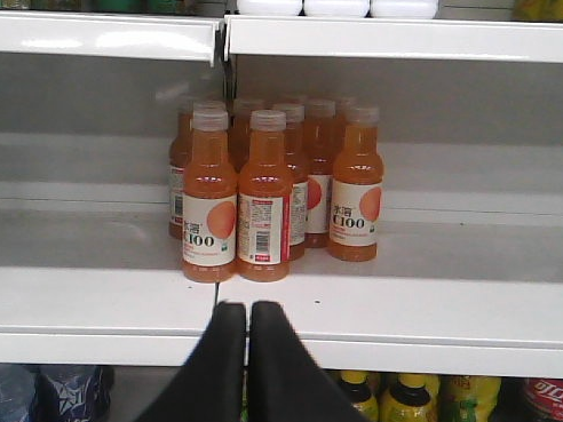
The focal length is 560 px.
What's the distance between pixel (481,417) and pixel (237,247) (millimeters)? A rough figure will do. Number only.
403
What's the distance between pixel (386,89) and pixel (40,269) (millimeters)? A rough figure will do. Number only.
534
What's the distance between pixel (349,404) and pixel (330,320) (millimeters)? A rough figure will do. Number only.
521
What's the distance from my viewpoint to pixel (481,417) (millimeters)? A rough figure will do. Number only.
774
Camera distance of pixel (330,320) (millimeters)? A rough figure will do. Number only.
593
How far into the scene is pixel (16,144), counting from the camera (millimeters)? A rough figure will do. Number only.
829
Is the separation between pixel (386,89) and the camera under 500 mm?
No.
